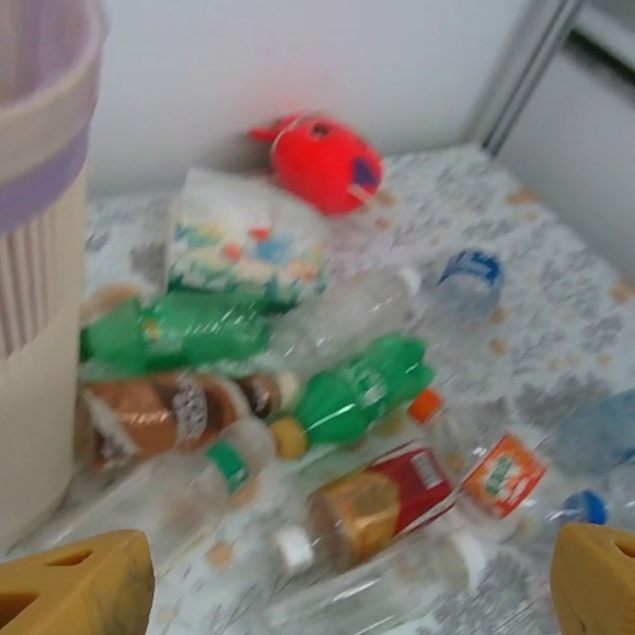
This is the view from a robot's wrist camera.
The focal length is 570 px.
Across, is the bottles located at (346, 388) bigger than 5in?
No.
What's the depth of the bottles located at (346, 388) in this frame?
About 43.1cm.
